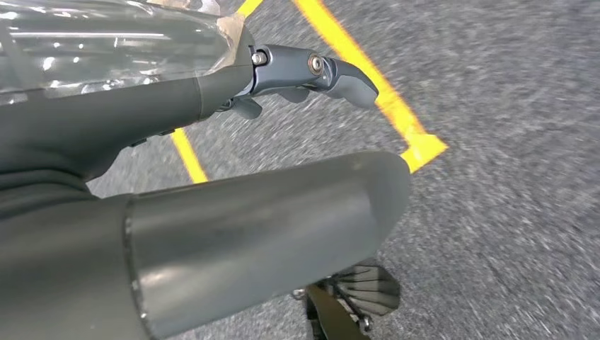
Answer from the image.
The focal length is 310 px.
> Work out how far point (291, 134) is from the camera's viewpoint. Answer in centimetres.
69.8 centimetres.
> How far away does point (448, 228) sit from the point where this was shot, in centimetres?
58.7 centimetres.
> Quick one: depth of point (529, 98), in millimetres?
567 millimetres.
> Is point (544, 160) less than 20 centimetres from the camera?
Nope.
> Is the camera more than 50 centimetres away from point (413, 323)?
Yep.
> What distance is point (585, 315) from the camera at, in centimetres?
51.8 centimetres.
